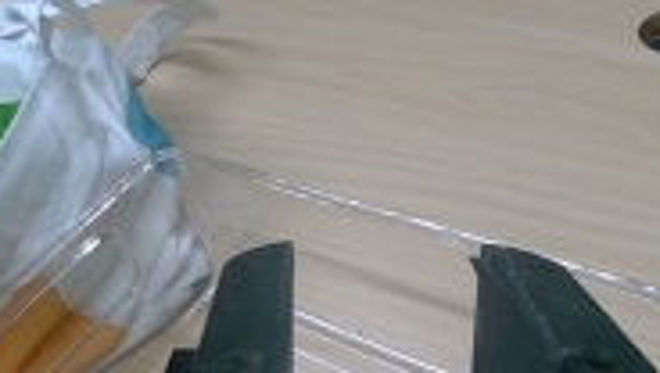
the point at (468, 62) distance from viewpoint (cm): 44
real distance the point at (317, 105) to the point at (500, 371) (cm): 35
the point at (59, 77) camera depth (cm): 31
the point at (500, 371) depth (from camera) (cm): 9
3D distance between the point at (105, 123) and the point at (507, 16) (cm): 26
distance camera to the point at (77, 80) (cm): 32
